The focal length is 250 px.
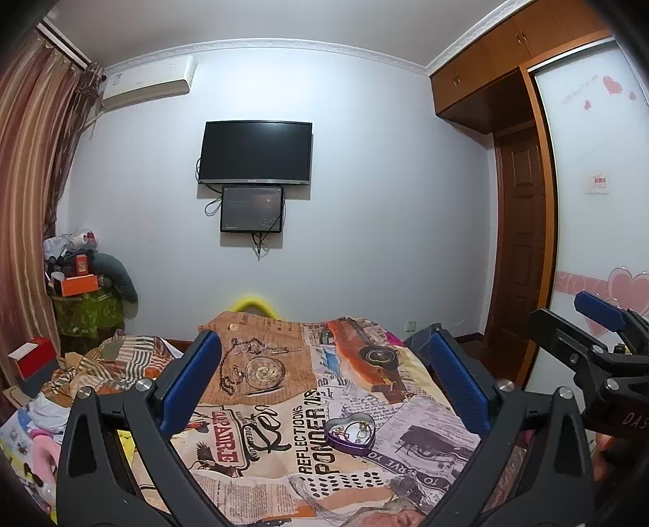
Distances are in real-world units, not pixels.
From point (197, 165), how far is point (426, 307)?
2.031 meters

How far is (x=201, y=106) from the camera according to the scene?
1.368 metres

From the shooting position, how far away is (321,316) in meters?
1.731

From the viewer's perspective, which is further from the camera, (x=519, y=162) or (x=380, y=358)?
(x=519, y=162)

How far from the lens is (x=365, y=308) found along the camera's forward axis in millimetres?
1791

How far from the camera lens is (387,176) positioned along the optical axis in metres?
1.698

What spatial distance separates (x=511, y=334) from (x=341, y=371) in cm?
178.7

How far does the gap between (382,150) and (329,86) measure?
0.646m

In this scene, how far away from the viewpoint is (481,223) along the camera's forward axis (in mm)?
1929

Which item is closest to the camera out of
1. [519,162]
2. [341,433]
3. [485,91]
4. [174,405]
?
[174,405]

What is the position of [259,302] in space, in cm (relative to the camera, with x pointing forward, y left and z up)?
(160.1, 43.5, -27.4)

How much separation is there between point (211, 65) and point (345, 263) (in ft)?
6.128

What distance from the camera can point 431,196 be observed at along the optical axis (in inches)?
70.48

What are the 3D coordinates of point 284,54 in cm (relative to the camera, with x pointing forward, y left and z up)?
(142.5, 31.7, 160.0)

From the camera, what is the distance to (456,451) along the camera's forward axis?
311mm

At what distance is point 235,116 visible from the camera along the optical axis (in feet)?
4.705

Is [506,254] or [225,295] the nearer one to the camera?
[225,295]

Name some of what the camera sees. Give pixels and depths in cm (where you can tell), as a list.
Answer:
- wardrobe (588, 203)
- TV (255, 151): 143.1 cm
- purple heart-shaped tin (350, 433): 39.0 cm
- cloth (284, 425): 43.3 cm
